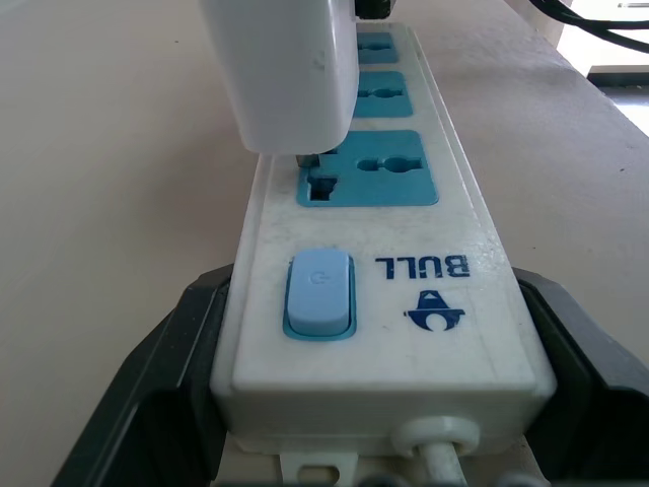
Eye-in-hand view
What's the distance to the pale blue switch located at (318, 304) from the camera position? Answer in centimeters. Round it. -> 7 cm
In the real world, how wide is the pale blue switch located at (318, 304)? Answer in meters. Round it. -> 0.01 m
